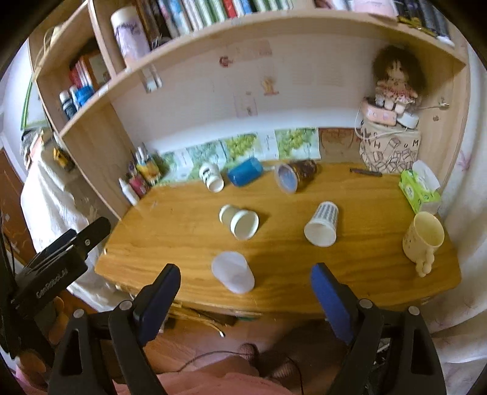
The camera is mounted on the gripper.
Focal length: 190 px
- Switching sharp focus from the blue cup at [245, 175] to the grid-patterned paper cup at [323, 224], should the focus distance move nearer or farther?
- nearer
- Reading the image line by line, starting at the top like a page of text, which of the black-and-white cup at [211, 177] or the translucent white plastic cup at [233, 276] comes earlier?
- the black-and-white cup
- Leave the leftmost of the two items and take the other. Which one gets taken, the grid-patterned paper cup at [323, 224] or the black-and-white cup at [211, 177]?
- the grid-patterned paper cup
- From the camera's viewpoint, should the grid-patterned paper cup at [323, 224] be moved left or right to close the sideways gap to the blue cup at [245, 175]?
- left
